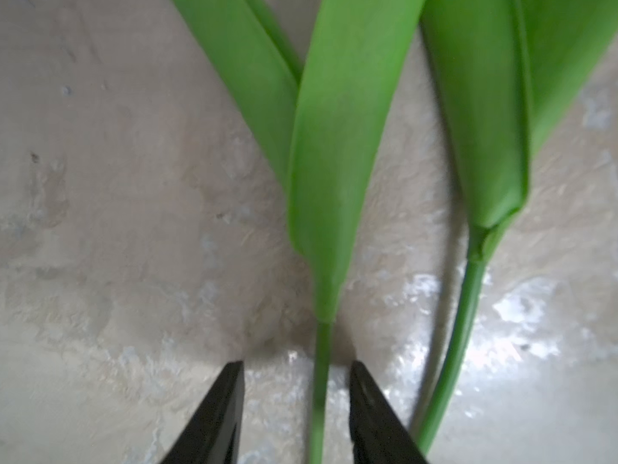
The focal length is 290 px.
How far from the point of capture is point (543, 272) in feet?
0.279

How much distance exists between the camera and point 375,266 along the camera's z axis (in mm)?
88

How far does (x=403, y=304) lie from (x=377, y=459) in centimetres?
3.7

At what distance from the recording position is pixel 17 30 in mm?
79

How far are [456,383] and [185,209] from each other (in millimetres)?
101

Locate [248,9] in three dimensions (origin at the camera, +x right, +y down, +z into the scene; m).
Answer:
(-0.014, -0.049, 0.065)

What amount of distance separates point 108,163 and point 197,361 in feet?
0.231

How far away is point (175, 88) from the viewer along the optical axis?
0.080 metres

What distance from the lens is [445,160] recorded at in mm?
79

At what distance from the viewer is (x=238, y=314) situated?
0.320ft

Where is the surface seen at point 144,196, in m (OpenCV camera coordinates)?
(-0.053, -0.011, 0.090)

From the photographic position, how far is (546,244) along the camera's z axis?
0.272ft

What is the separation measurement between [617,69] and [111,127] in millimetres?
136

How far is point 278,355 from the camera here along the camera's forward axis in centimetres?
10.0

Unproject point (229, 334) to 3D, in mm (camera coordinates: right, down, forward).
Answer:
(-28, 33, 100)

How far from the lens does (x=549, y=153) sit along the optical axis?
77 millimetres

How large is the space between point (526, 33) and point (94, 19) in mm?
110

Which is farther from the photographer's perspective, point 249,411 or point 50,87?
point 249,411

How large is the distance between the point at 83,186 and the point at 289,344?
0.085 m
